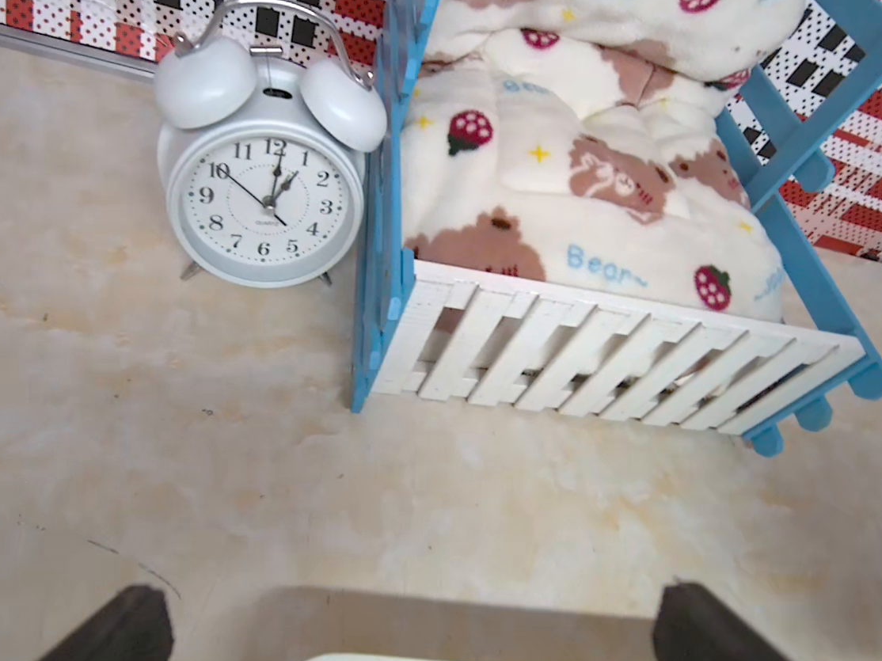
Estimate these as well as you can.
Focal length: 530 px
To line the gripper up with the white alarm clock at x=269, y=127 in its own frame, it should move 6 cm to the left and 5 cm up.
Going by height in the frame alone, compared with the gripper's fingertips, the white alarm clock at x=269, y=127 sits higher.
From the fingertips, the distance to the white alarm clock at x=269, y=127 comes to 22 cm.
